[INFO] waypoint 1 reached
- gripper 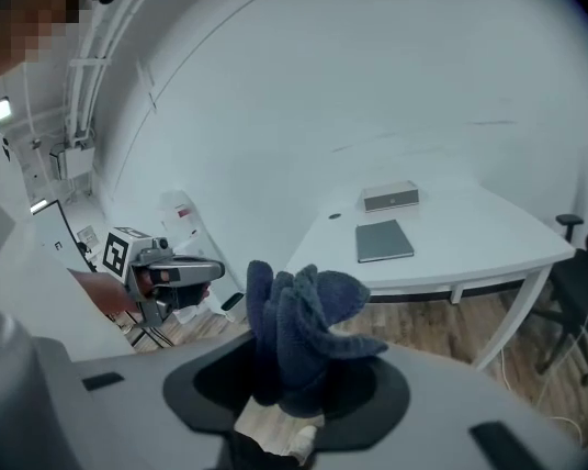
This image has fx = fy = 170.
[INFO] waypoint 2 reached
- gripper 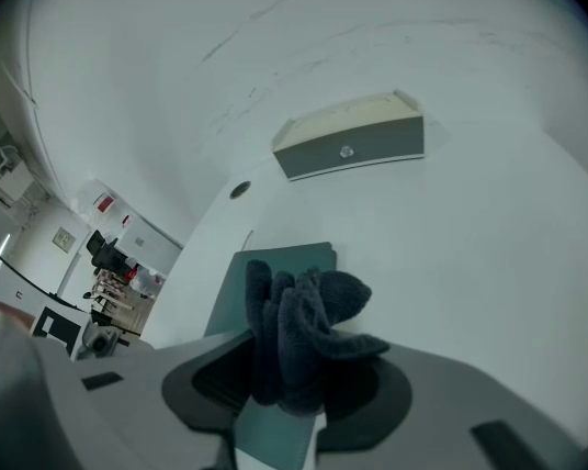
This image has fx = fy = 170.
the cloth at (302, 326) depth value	0.07m
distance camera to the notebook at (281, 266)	0.18m
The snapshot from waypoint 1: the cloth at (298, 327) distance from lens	0.08m
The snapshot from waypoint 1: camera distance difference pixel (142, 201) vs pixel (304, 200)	0.58m
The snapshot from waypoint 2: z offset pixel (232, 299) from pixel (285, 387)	0.11m
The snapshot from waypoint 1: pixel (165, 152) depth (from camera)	1.07m
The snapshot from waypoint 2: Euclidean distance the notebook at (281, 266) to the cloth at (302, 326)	0.11m
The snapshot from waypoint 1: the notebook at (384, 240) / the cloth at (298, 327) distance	0.46m
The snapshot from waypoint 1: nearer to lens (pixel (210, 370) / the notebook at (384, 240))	pixel (210, 370)
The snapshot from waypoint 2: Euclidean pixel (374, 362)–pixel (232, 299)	0.16m
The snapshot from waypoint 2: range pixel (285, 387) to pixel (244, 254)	0.17m
